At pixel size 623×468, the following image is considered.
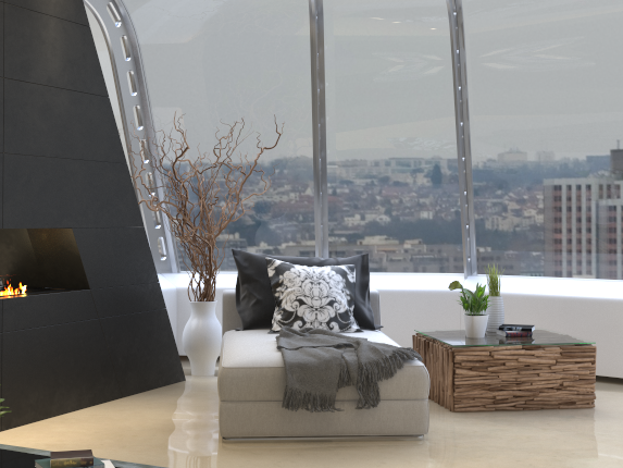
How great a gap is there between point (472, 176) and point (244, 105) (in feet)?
6.69

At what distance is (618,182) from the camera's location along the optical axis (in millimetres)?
7452

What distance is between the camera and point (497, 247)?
8.26 metres

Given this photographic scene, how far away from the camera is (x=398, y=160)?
8248mm

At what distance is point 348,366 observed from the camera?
5.26 m

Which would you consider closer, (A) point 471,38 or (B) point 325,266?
(B) point 325,266

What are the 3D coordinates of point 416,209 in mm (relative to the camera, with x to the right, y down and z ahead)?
(911, -213, 8362)

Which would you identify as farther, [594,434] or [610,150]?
[610,150]

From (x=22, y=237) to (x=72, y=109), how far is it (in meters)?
0.90

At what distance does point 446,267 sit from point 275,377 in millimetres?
3546

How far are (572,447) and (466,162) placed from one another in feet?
11.2

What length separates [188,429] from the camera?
18.4 feet

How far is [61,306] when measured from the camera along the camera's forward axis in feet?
19.6

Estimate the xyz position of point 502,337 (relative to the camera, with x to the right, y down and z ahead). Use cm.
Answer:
(128, 69, 650)

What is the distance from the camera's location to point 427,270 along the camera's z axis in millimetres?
8527

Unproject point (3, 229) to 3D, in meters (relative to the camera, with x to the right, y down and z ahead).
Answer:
(-1.94, -0.03, 6.03)

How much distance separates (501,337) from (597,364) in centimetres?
118

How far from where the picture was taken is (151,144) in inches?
330

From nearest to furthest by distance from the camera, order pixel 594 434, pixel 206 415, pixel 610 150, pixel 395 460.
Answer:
pixel 395 460 → pixel 594 434 → pixel 206 415 → pixel 610 150

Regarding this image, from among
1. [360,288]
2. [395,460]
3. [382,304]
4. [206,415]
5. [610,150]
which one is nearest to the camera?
[395,460]

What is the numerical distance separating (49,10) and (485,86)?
3.65 m

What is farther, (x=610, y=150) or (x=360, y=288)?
(x=610, y=150)

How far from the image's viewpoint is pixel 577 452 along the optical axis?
5116mm
